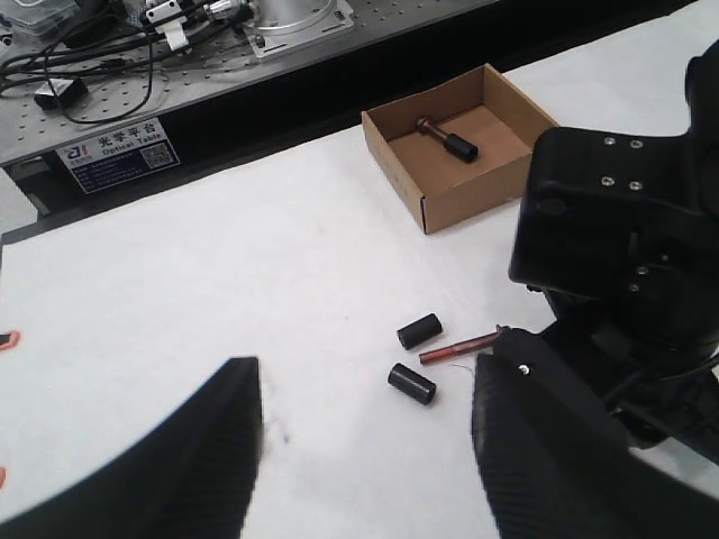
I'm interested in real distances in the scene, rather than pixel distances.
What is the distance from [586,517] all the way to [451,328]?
38.3 cm

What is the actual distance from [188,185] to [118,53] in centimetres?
21.8

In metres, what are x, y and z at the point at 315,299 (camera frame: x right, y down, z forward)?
(-0.040, 0.047, 0.485)

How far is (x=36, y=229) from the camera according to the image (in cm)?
61.1

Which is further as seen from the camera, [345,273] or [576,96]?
[576,96]

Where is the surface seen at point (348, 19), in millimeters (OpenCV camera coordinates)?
(-14, -271, 666)

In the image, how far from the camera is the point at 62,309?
0.528m

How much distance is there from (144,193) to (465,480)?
1.513ft

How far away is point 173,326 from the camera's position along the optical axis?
0.493 metres

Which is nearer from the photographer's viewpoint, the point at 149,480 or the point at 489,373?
the point at 149,480

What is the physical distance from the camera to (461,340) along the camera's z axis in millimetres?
436

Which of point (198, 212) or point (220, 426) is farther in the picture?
point (198, 212)

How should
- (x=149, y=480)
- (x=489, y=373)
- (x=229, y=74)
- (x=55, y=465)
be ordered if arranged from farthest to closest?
(x=229, y=74) → (x=55, y=465) → (x=489, y=373) → (x=149, y=480)

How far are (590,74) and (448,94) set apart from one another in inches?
6.66

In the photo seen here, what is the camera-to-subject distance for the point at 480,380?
0.364 ft

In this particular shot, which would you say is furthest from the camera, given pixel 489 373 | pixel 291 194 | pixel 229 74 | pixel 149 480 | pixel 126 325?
pixel 229 74

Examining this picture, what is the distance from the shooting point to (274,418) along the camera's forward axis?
42.0cm

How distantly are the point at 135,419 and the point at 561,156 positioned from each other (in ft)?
1.229

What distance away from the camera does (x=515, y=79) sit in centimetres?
64.4

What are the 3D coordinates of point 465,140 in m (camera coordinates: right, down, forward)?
(0.107, -0.107, 0.566)

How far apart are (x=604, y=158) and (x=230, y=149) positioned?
1.728 ft

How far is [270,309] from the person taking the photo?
0.486 metres

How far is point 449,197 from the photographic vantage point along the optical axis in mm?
486
